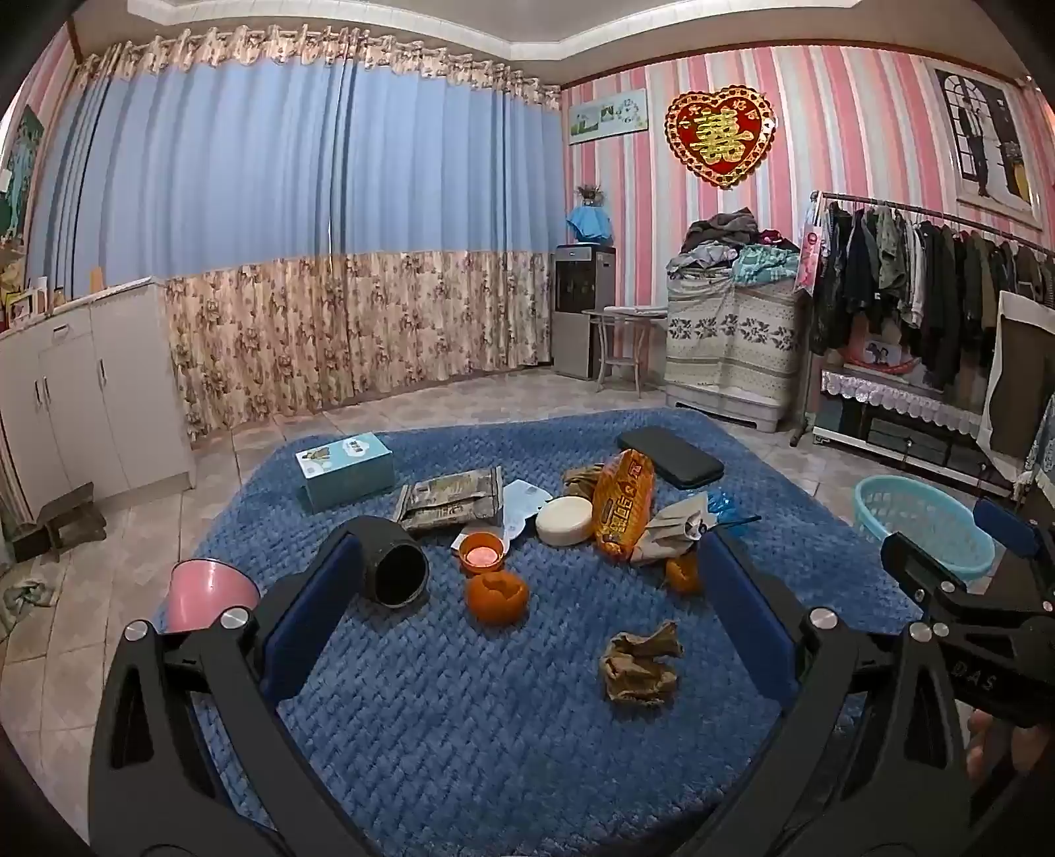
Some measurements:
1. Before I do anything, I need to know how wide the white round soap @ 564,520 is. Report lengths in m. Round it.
0.05 m.
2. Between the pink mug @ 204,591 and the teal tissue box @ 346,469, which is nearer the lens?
The pink mug.
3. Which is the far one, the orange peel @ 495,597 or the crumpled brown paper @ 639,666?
The orange peel.
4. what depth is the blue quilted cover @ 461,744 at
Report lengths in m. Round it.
0.18 m.
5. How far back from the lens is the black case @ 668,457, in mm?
519 mm.
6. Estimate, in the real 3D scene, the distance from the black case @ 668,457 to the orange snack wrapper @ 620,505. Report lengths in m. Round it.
0.15 m.
